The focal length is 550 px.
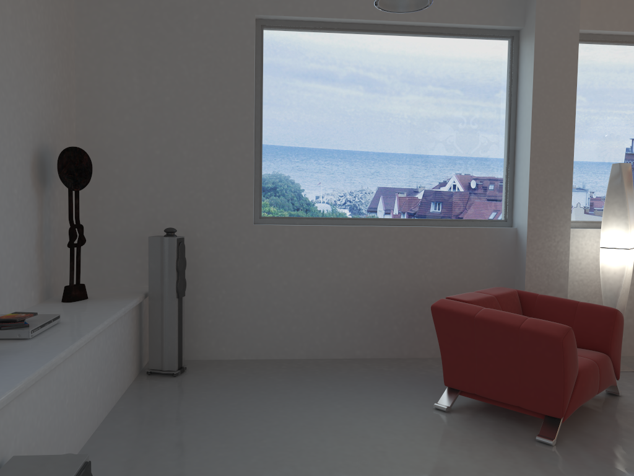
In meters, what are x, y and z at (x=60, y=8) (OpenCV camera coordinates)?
(-2.00, -1.79, 4.28)

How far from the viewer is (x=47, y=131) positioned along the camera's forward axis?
13.3 feet

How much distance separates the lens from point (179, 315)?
442cm

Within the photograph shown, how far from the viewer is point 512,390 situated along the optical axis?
11.4 feet

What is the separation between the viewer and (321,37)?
490 centimetres

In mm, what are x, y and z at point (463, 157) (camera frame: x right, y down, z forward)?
(1354, -741, 5076)

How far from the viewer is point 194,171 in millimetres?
4748

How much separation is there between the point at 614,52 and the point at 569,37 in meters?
0.71

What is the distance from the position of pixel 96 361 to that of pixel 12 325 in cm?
58

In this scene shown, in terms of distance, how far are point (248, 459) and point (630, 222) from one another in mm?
3677

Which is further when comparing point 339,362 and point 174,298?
point 339,362

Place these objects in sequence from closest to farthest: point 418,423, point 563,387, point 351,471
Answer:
point 351,471, point 563,387, point 418,423

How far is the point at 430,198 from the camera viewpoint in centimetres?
507

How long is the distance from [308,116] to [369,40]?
0.88 metres

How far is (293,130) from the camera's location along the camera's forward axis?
493 centimetres

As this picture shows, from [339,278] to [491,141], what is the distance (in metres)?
1.90

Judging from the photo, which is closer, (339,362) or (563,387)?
(563,387)

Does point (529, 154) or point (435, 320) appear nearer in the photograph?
point (435, 320)

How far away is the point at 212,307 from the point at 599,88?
162 inches

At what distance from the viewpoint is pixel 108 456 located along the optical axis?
3.00 m

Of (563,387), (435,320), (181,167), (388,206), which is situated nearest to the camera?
(563,387)

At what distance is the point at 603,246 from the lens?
474cm

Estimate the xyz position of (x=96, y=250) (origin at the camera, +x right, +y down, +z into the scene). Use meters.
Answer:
(-1.90, 0.10, 4.72)
